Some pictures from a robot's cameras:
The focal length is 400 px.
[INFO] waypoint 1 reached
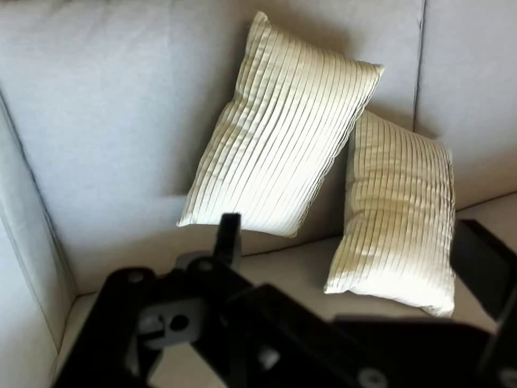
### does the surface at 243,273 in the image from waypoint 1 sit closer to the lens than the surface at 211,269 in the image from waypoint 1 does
no

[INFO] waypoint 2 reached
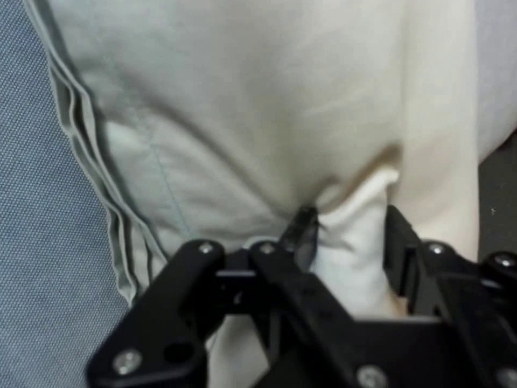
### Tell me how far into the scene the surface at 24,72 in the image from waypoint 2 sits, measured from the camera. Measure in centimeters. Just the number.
21.4

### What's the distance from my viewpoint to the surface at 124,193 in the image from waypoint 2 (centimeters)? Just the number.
18.1

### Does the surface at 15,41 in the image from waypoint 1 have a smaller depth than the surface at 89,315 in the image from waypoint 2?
no

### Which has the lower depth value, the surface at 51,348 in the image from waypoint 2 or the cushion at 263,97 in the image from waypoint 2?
cushion at 263,97 in the image from waypoint 2

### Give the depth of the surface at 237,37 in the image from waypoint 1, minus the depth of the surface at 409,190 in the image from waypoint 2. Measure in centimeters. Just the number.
59.5

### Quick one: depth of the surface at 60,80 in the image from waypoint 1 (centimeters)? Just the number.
72.7

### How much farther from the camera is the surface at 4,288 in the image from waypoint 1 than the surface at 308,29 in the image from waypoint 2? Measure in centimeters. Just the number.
62.7

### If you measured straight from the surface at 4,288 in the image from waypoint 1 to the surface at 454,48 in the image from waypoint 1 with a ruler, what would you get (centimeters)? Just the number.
112.2

